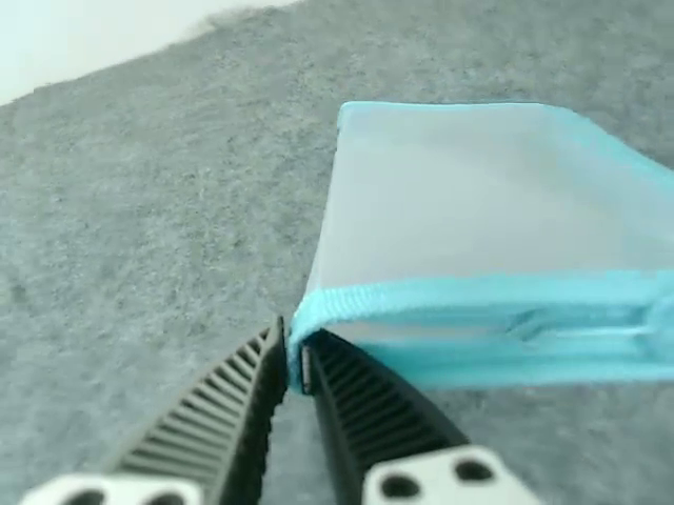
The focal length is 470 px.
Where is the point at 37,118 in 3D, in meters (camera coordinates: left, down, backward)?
(0.202, -0.093, -0.323)

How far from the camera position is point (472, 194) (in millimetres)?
214

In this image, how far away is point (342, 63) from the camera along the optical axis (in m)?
0.29

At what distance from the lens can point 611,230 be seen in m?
0.20

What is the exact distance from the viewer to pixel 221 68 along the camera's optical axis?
31.6 centimetres

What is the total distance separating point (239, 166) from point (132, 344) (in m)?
0.11

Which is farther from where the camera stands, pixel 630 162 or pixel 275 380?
pixel 630 162

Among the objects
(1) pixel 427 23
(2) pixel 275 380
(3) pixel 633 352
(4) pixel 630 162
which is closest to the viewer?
(2) pixel 275 380

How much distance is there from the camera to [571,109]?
24.2 centimetres

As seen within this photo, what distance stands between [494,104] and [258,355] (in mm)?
199

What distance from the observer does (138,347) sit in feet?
0.72

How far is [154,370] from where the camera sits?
0.697 ft

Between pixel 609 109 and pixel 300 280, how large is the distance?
0.18m

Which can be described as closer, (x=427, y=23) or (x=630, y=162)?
(x=630, y=162)

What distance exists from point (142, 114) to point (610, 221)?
0.27 m

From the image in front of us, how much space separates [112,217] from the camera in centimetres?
26.3

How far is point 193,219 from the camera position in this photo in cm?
25.2

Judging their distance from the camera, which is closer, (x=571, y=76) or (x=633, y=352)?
(x=633, y=352)

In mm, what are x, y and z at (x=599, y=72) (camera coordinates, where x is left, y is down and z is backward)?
(-140, -97, -252)

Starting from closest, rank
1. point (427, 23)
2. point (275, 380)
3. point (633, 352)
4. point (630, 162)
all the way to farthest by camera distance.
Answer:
point (275, 380)
point (633, 352)
point (630, 162)
point (427, 23)

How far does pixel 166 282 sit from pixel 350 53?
0.588 feet

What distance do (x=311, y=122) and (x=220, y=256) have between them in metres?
0.10

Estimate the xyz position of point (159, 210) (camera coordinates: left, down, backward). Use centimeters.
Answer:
(9.6, -2.4, -26.0)
